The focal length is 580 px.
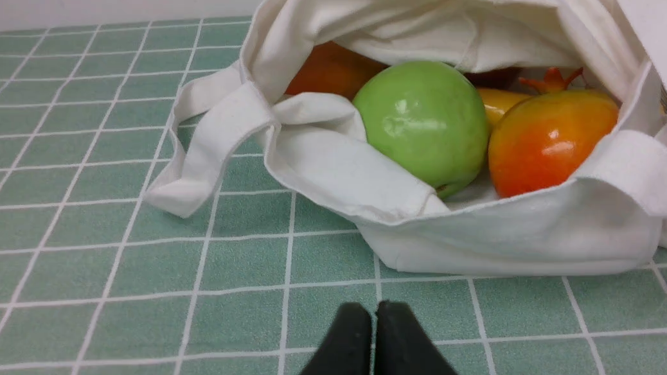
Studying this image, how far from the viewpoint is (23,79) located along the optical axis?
515 millimetres

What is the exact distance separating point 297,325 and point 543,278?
0.132 metres

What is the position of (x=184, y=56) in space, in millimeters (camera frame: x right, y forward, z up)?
(-130, 520, 115)

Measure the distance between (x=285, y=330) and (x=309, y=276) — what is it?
0.036 meters

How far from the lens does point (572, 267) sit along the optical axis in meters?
0.274

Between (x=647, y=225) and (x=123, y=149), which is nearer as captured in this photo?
(x=647, y=225)

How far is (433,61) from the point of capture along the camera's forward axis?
32.2 centimetres

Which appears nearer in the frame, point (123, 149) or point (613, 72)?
point (613, 72)

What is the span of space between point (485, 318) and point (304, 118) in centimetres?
14.2

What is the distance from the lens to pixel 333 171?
30.1cm

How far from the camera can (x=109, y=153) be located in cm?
42.6

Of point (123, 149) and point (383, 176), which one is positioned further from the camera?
point (123, 149)

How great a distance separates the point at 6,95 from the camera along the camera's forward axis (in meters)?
0.497

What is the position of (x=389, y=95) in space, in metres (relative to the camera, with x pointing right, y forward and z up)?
(0.030, 0.305, 0.048)

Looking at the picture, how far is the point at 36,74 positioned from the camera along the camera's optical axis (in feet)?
1.703

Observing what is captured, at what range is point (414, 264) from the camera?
292 millimetres

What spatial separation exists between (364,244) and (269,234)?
59mm

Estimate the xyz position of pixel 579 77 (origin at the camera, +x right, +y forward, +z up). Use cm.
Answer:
(14.0, 32.5, 6.3)

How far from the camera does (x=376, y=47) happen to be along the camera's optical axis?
0.331 metres

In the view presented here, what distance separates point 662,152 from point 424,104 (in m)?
0.118

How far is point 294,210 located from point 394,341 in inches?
10.57
